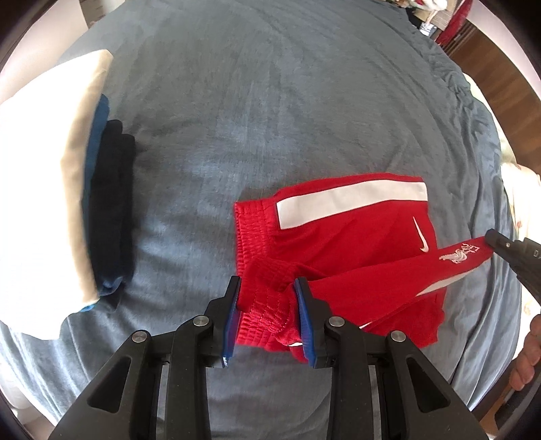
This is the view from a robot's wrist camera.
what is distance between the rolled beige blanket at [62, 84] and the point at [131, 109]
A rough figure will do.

I can't find the rolled beige blanket in this picture.

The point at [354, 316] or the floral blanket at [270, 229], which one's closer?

I can't tell, because I don't see any floral blanket.

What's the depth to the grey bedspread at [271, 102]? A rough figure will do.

The grey bedspread at [271, 102] sits about 9 in away.

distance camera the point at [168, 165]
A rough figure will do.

8 in, roughly.

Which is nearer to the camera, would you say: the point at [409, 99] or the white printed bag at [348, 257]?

This photo doesn't show any white printed bag.

